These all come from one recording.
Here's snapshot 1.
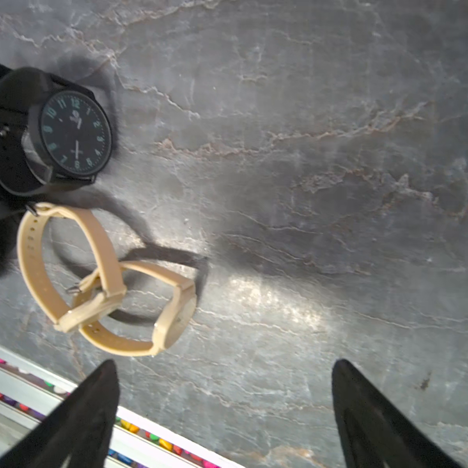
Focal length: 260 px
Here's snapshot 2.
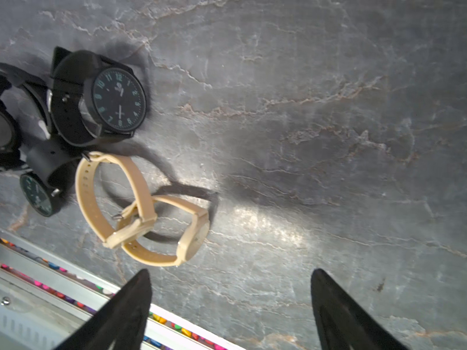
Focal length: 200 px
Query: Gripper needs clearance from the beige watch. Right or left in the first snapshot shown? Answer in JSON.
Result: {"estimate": "right"}
